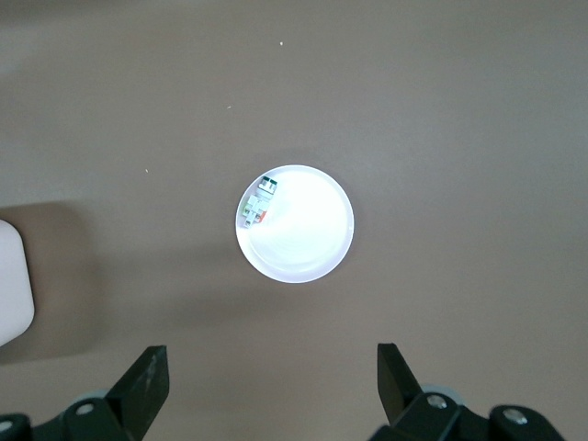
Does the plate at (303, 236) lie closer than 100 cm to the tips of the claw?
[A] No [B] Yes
B
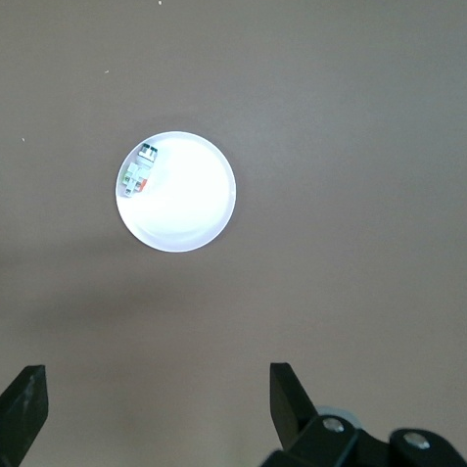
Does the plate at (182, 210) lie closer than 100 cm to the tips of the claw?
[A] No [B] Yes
B
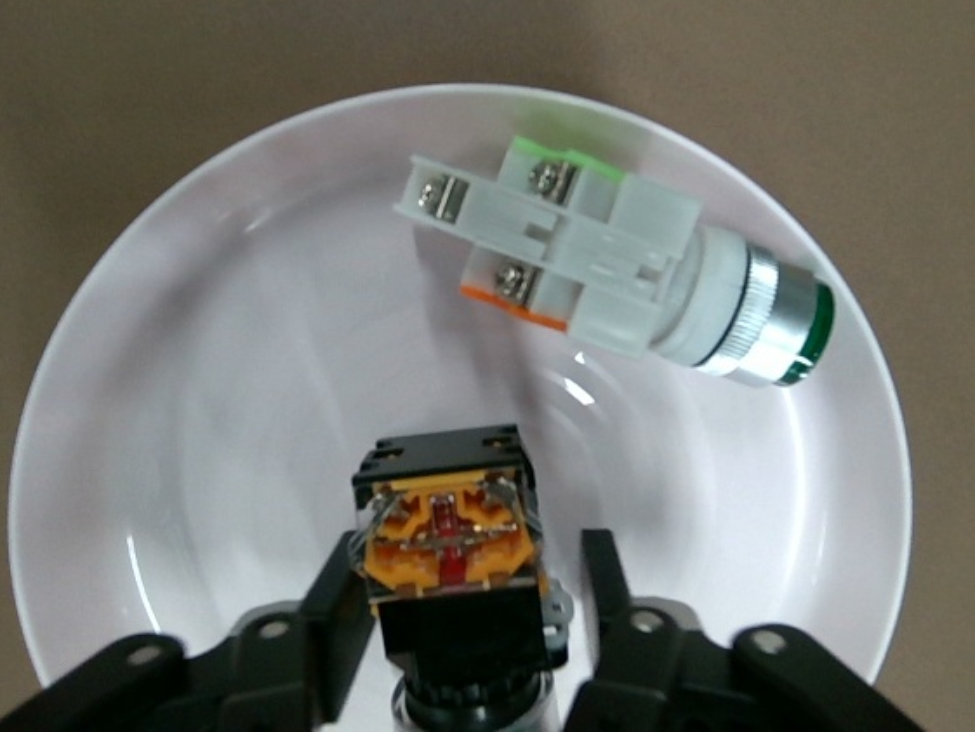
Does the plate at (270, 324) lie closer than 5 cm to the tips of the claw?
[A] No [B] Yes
A
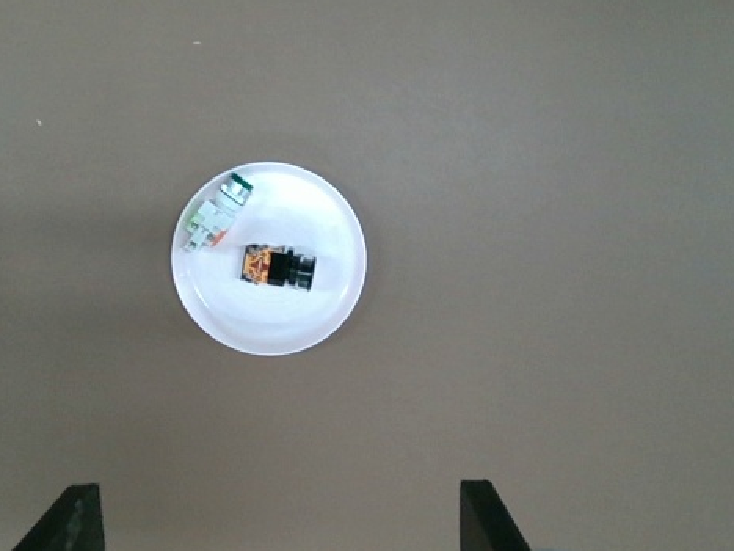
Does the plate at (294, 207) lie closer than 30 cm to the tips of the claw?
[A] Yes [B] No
B
